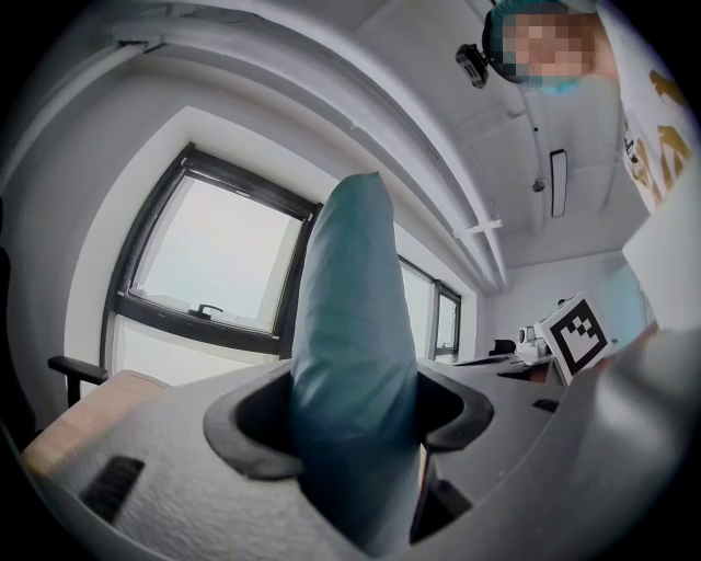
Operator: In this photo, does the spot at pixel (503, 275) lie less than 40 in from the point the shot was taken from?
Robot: no
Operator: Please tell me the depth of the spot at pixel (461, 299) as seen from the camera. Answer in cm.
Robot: 247.1
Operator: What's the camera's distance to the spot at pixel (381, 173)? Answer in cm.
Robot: 99.2
